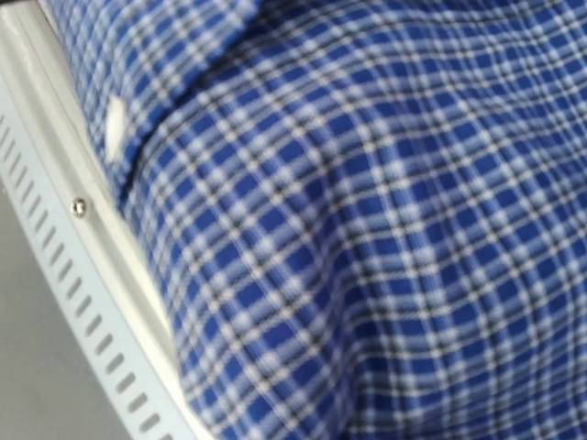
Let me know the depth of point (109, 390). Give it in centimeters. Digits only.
21.1

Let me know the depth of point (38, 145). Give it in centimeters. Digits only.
23.4

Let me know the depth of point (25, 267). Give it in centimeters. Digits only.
24.2

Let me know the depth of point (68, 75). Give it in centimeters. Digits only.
22.1

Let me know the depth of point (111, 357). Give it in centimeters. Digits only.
20.9

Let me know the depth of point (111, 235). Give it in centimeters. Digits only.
20.6

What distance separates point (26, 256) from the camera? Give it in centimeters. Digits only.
24.1

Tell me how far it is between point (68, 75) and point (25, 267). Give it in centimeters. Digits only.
10.9

